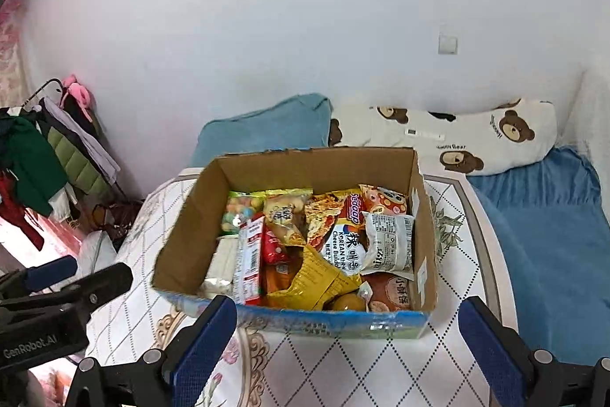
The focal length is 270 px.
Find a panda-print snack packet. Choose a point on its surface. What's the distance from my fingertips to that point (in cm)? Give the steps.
Where the fingertips would meet: pixel (348, 294), depth ≈ 12.9 cm
Panda-print snack packet: pixel (388, 254), depth ≈ 34.4 cm
Forward = object depth - fingertip depth = 34.4 - 12.9 = 21.5 cm
Right of the fingertips ≈ 5.3 cm
Down from the fingertips ≈ 0.8 cm
Straight-line distance = √(forward² + right² + down²) = √(21.5² + 5.3² + 0.8²) = 22.2 cm
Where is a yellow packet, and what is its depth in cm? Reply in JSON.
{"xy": [317, 281], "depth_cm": 31.8}
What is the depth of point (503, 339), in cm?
7.6
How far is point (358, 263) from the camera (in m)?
0.361
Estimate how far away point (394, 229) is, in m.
0.357
